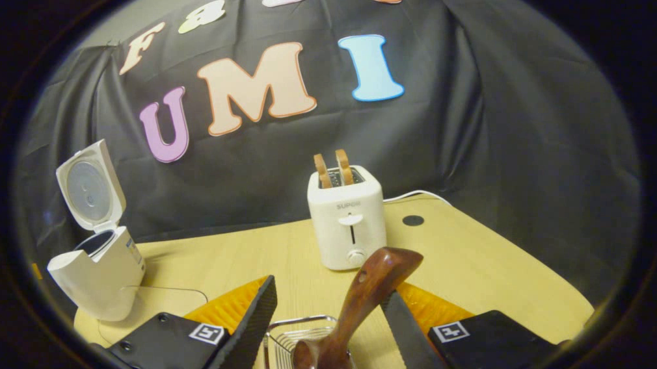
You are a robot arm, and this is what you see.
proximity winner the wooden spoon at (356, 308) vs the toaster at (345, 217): The wooden spoon.
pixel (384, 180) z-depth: 659 mm.
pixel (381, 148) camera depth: 639 mm.
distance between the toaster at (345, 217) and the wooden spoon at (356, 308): 209 mm.
